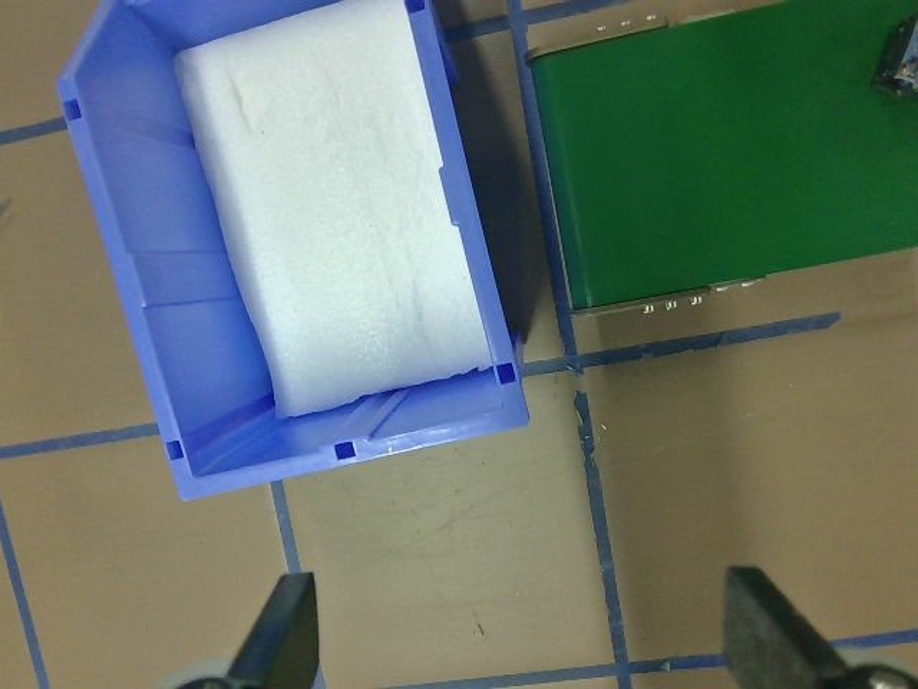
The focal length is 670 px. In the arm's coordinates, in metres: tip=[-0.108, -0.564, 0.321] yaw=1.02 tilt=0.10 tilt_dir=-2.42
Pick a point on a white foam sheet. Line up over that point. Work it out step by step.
White foam sheet: at (307, 104)
Where the gripper would land: (523, 428)
Offset right in the image ≈ -0.141 m
Offset up in the image ≈ 0.196 m
Image right, in the arm's axes = (cos(yaw), sin(yaw)) = (cos(1.02), sin(1.02)) = (0.523, 0.852)
Image up, in the arm's axes = (-sin(yaw), cos(yaw)) = (-0.852, 0.523)
Move = offset right × image right + offset up × image up = -0.141 × (0.523, 0.852) + 0.196 × (-0.852, 0.523) = (-0.241, -0.018) m
New position = tip + move = (-0.108, -0.564) + (-0.241, -0.018) = (-0.349, -0.582) m
Length of the move = √((-0.241)² + (-0.018)²) = 0.242 m
Lined up before moving (within 0.02 m)? 0.242 ≥ 0.02, so no
